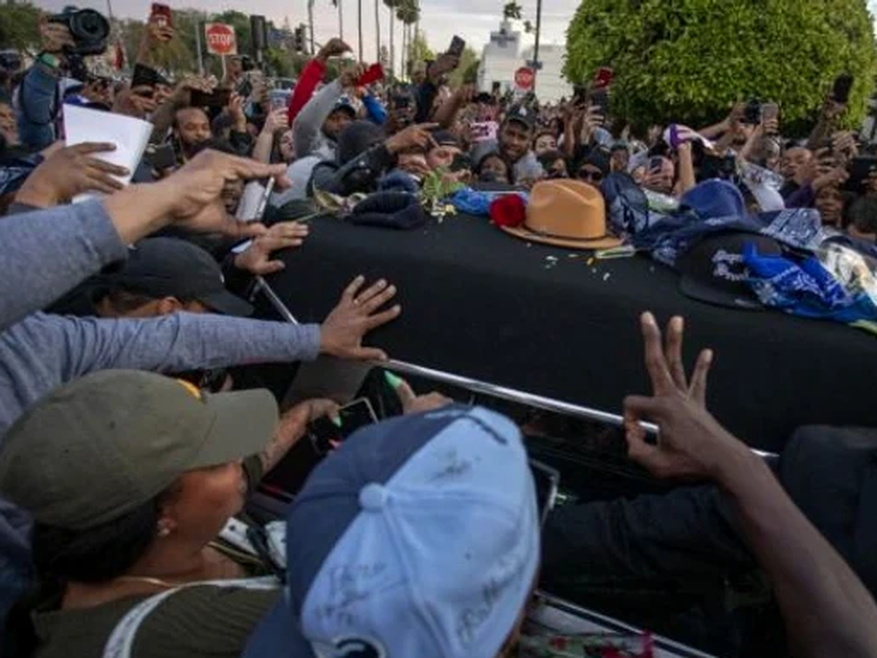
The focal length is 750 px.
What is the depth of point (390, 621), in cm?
58.6
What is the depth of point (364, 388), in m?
1.359
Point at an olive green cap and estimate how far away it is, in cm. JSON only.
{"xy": [122, 445], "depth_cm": 77.2}
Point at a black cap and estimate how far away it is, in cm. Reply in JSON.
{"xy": [176, 276], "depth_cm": 130.5}
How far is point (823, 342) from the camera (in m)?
1.055
